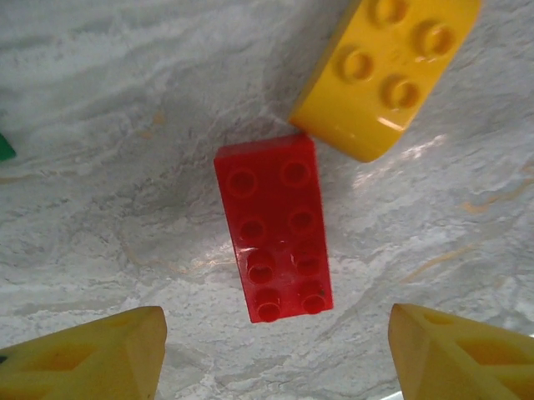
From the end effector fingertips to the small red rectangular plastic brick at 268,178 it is 0.043 m.
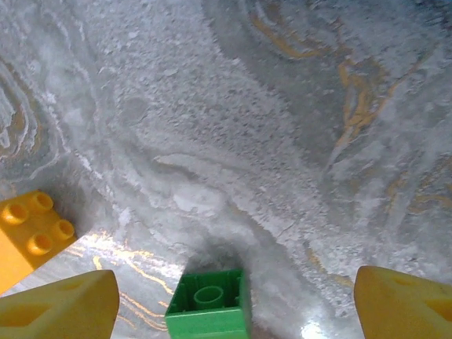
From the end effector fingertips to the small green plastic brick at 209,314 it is 0.038 m.
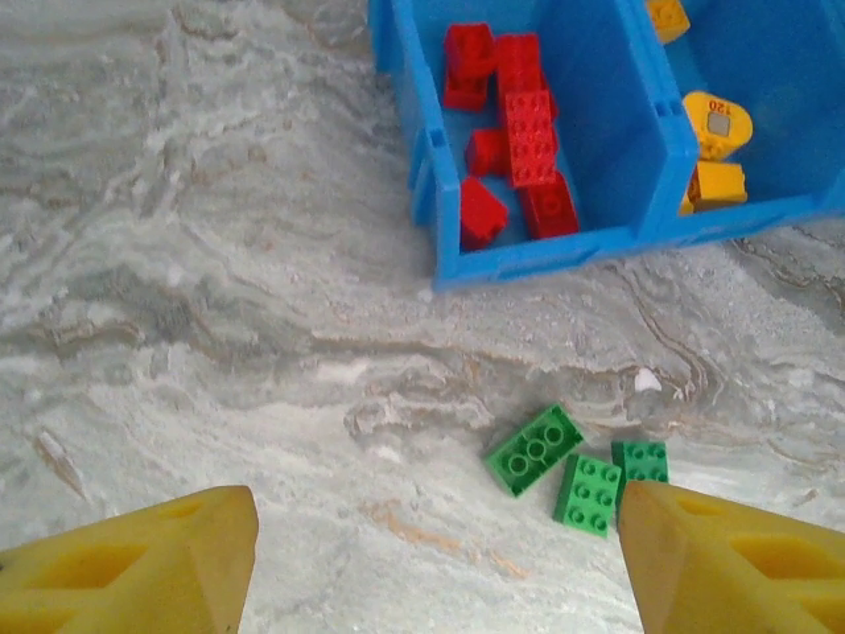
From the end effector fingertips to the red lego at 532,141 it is 0.319 m.
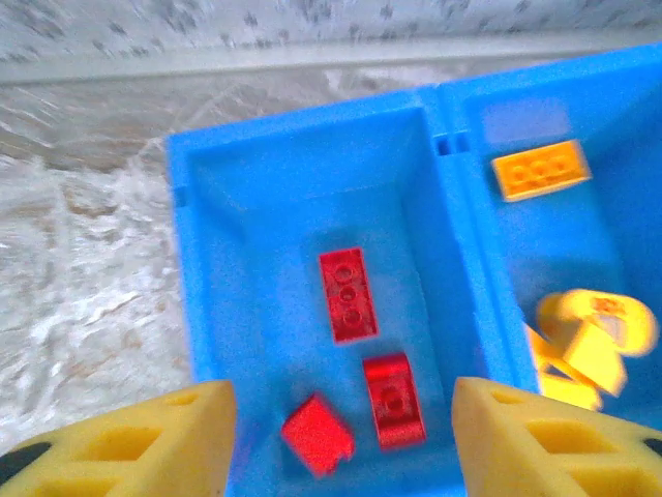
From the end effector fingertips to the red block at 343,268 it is 0.200 m.
